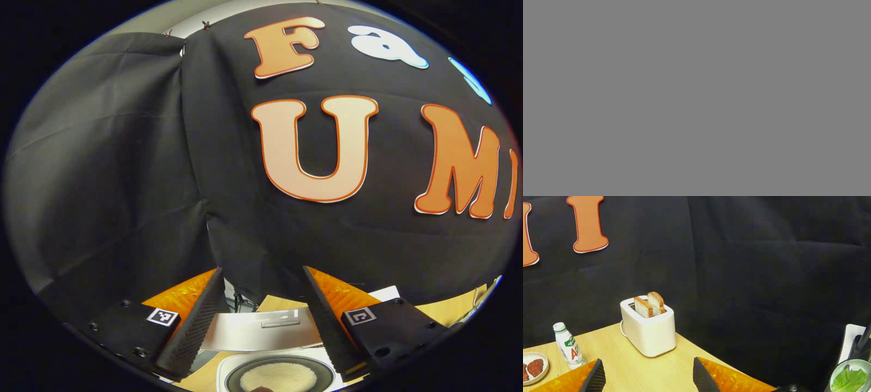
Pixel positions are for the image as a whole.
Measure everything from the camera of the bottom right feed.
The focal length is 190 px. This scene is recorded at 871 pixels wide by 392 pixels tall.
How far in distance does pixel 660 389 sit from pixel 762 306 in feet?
1.859

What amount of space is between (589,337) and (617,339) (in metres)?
0.135

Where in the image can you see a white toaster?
(648,325)

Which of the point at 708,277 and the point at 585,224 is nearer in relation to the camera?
the point at 585,224

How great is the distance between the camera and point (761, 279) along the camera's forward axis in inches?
30.18

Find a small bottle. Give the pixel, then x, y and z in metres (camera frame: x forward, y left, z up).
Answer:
[568, 345], at (0.421, 0.354, -0.181)

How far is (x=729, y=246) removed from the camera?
824 mm

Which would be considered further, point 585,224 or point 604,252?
point 604,252

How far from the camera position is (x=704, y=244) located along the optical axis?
0.909 meters

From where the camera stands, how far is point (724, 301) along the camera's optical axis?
3.025 feet

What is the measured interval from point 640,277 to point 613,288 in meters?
0.148

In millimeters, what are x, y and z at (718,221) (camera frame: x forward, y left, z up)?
(817, -117, 379)

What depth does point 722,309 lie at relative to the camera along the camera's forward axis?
0.939 m

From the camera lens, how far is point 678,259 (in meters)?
0.972

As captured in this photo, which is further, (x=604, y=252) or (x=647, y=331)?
(x=604, y=252)

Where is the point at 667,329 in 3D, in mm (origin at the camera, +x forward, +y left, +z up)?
(527, 81, -118)

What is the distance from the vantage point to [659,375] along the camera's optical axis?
0.479 m

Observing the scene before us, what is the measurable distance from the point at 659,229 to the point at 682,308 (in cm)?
51.0

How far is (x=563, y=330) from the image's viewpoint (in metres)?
0.409
